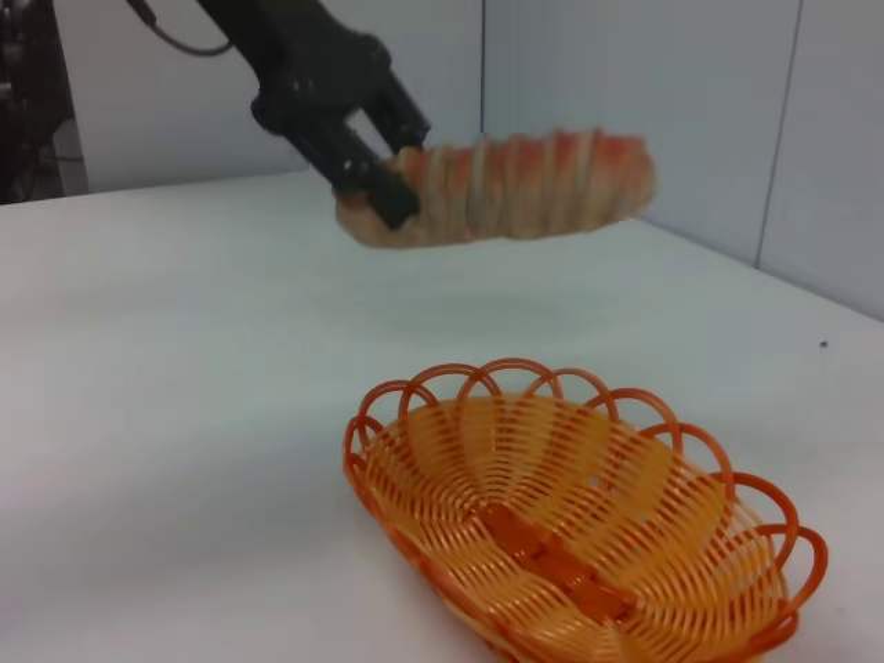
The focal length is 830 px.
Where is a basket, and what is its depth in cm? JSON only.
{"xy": [567, 531], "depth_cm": 31.9}
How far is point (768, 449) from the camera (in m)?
0.39
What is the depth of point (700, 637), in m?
0.26
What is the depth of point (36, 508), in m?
0.35
